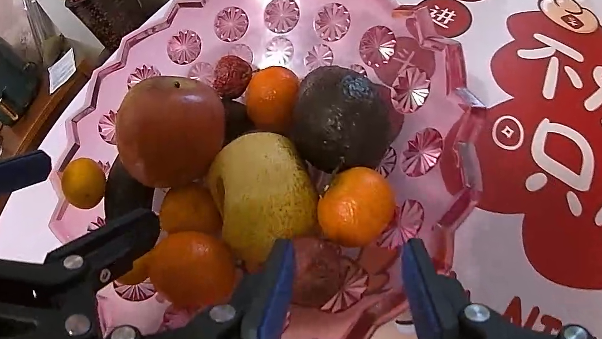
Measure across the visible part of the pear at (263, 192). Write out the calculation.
Real size ≈ 4.9 cm
Edge pixels: (222, 219), (305, 166)
Apparent size = √((305 - 222)² + (219 - 166)²) = 98 px
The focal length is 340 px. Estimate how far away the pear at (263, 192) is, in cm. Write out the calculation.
Depth = focal length · real size / apparent size = 340 · 4.9 / 98 = 17.0 cm
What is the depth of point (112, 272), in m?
0.091
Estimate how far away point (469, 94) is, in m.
0.168
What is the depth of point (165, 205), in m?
0.182
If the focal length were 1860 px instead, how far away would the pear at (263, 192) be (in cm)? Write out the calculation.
Depth = focal length · real size / apparent size = 1860 · 4.9 / 98 = 93.0 cm
